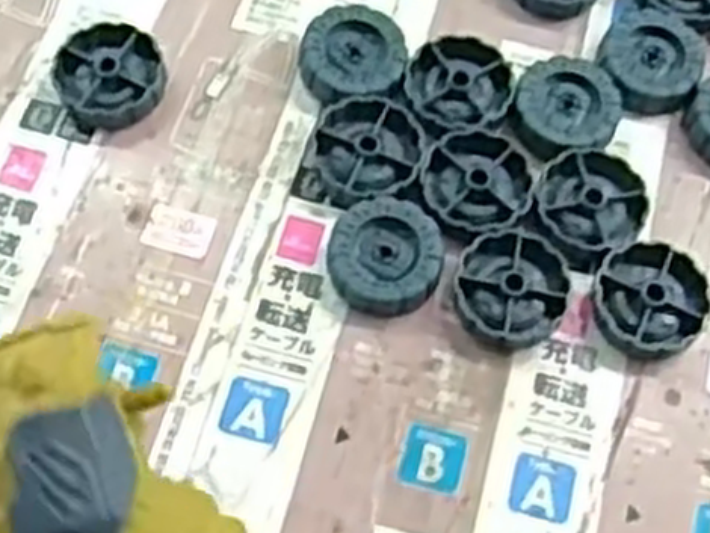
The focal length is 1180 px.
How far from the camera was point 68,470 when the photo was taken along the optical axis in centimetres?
23.6

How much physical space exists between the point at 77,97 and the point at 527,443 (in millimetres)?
199

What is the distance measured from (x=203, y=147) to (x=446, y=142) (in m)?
0.087

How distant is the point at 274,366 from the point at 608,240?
0.122 metres

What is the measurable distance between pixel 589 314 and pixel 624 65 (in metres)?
0.099

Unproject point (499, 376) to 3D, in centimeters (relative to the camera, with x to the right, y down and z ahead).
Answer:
(4.8, 3.7, 39.1)

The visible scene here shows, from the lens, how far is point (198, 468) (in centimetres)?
37.5

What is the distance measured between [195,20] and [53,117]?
6.5 centimetres

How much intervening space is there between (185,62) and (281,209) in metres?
0.071

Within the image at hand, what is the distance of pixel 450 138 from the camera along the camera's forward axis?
41.6 centimetres

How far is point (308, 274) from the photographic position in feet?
1.326

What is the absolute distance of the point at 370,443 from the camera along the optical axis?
0.381 m

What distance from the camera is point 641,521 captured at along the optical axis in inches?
14.73

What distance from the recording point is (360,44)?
1.405 ft

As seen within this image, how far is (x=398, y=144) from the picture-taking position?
0.414 m

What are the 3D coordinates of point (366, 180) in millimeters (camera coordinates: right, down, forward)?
(4, -30, 409)

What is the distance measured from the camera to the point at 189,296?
1.310 ft

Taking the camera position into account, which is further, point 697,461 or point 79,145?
point 79,145

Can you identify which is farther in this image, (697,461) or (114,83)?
(114,83)

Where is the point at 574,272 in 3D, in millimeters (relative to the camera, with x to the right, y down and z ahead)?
(75, 2, 398)
